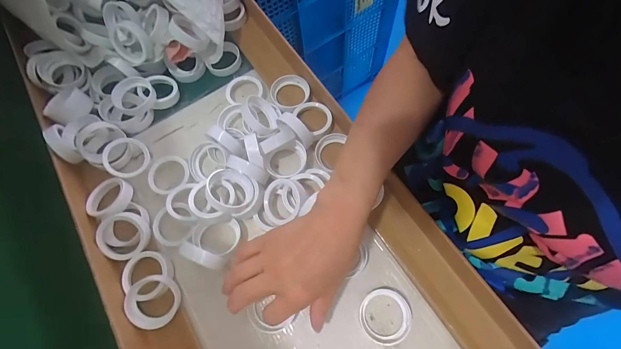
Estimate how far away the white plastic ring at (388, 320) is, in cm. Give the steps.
Opposite edges: (385, 286), (385, 346)
Actual size ≈ 6.5 cm
Size in pixels = 346 − 286 = 60 px
Focal length ≈ 300 px
Distance from the camera = focal length × actual size / size in pixels = 300 × 6.5 / 60 = 32.5 cm
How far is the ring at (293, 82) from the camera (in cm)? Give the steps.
Opposite edges: (270, 92), (310, 92)
Actual size ≈ 5.6 cm
Size in pixels = 310 − 270 = 40 px
Distance from the camera = focal length × actual size / size in pixels = 300 × 5.6 / 40 = 42.0 cm
